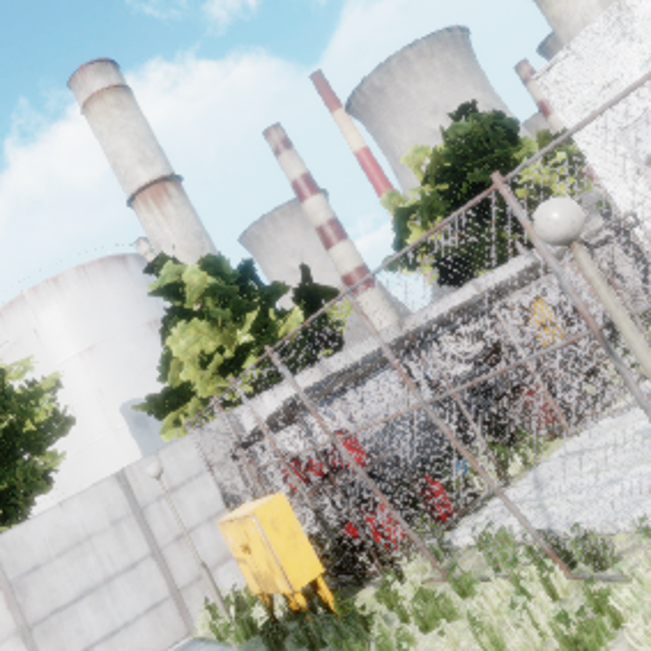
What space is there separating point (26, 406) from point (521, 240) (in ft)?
55.9

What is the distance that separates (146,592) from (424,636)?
8571mm

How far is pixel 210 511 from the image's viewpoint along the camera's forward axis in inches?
671

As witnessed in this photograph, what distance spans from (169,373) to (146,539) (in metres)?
4.76

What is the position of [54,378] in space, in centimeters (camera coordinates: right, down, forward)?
(-784, 142, 2092)

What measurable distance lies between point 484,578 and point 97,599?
9075 mm

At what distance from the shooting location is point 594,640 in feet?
21.6

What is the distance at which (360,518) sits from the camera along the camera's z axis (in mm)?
12517

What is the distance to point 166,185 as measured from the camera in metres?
69.1

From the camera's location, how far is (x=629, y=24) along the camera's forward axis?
60.2 feet

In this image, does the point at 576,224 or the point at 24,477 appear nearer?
the point at 576,224

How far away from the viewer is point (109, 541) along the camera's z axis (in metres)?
15.9

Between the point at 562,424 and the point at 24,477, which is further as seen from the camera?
the point at 24,477

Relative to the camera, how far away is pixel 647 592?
6.95 m

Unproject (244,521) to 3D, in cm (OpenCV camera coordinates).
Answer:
(-129, 294, 1165)

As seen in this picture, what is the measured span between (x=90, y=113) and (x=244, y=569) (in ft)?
218

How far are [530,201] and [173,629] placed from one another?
17.7m

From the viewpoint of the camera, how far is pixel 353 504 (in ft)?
41.9

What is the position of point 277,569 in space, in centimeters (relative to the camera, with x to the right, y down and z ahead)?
(-77, 355, 1133)

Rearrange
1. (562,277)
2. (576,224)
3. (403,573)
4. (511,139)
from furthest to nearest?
(511,139)
(403,573)
(562,277)
(576,224)

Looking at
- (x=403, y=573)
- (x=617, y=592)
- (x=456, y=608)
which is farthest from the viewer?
(x=403, y=573)

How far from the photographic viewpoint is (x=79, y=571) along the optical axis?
1554cm

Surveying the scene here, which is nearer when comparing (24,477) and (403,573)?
(403,573)
